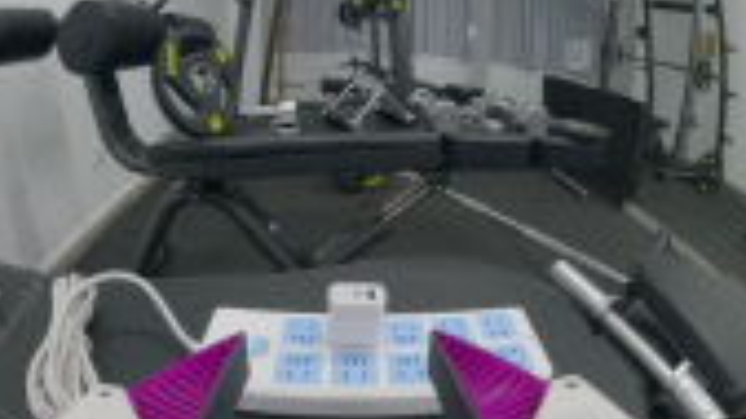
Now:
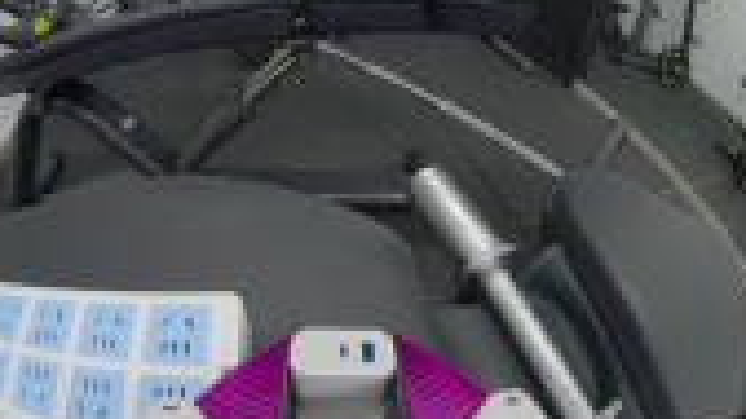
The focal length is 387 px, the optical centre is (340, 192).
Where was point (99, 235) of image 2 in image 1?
[392, 288]
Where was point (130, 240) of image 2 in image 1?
[419, 290]
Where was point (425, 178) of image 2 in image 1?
[558, 267]
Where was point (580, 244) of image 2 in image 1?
[653, 294]
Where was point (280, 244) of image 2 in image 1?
[511, 293]
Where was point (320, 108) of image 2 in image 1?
[412, 233]
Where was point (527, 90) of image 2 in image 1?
[585, 215]
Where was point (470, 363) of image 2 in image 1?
[605, 362]
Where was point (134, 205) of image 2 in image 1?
[409, 271]
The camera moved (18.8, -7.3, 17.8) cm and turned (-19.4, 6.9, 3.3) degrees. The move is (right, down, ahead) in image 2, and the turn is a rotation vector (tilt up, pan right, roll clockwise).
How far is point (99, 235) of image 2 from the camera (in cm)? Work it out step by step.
Same point in image 1: (392, 288)
Lens distortion: too large to triangulate
Estimated depth ≈ 24.8 cm
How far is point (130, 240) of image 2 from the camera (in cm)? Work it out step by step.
Same point in image 1: (419, 290)
Lens distortion: too large to triangulate
Estimated depth ≈ 24.8 cm
